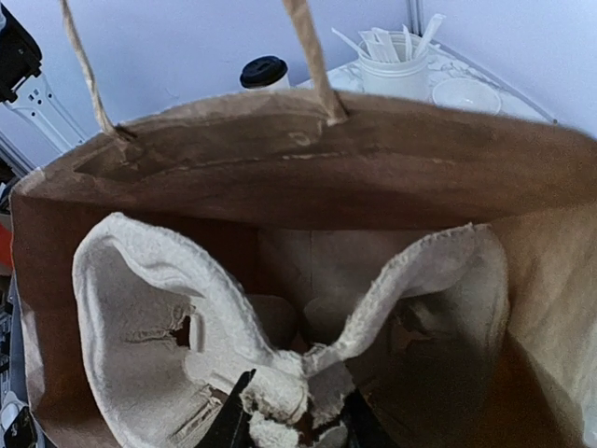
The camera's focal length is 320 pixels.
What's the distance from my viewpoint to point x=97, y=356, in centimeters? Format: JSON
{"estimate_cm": 10.4}
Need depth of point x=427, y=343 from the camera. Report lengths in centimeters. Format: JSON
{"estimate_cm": 12.9}
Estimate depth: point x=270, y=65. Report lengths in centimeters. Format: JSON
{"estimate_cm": 52.6}
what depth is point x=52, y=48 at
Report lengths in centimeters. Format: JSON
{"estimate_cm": 43.5}
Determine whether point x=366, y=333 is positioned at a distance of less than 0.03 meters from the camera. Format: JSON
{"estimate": false}
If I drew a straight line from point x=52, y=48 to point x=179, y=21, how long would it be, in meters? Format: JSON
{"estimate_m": 0.261}
